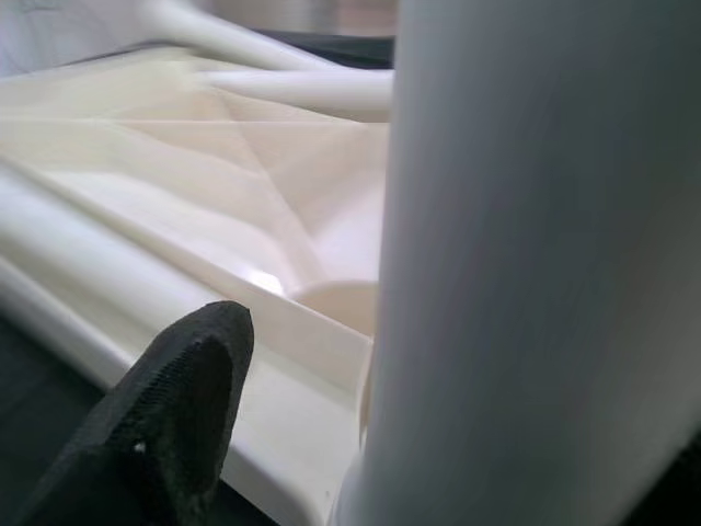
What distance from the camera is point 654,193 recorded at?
2.61 inches

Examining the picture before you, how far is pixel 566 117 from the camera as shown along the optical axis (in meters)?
0.073

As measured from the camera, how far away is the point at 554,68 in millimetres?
75

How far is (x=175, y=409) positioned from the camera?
0.063m

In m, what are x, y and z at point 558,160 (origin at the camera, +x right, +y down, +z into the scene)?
(0.035, -0.016, 0.074)

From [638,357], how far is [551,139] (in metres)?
0.037

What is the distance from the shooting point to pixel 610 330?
0.225 ft

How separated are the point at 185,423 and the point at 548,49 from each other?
3.29 inches

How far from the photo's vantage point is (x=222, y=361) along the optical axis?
0.255 ft

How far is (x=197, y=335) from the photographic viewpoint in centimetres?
7.4

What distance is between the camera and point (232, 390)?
0.262 feet

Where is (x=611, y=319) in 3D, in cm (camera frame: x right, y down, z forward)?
(4.0, 1.0, 6.8)

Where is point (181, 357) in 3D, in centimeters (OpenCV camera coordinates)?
(-2.6, 1.5, 6.9)

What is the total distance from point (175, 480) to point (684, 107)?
0.091 metres

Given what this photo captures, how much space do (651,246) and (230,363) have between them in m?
0.071

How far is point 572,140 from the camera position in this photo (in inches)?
2.85

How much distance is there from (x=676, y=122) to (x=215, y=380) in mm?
82
